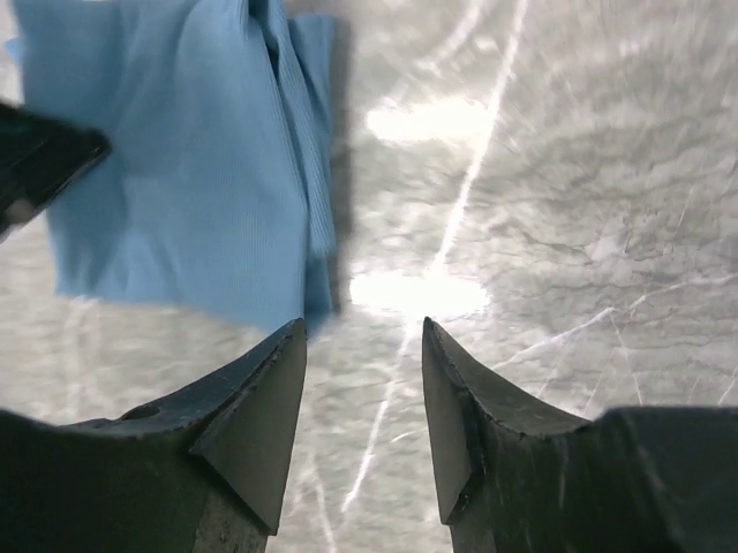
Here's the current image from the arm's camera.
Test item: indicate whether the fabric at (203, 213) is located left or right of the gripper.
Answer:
Left
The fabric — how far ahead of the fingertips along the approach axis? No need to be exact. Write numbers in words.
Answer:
Twelve centimetres
